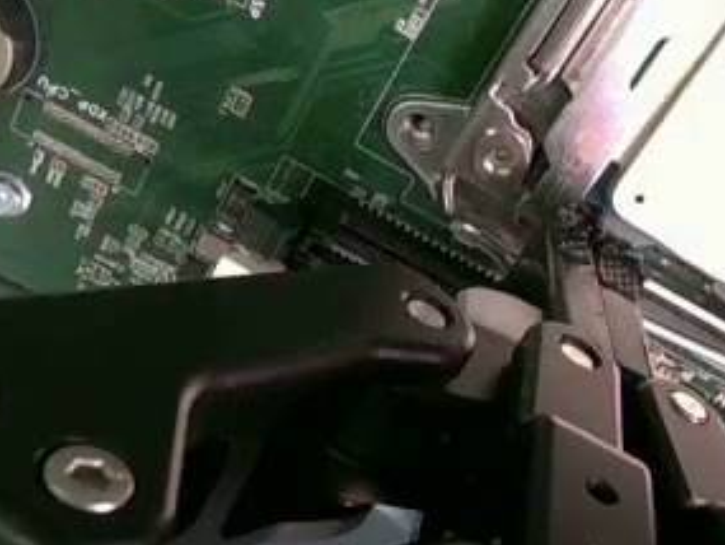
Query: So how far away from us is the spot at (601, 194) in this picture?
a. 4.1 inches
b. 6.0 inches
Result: b
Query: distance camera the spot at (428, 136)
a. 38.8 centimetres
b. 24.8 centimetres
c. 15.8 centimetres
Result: c
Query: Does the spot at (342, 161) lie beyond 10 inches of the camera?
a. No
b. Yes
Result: a
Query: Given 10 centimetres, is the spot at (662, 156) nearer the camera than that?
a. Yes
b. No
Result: b
